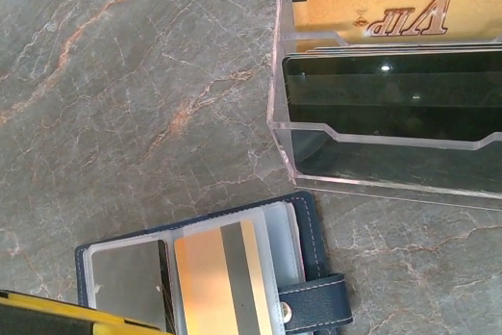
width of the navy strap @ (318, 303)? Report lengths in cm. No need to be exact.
Best guess: 3 centimeters.
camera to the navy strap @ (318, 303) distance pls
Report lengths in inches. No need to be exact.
That's 7 inches.
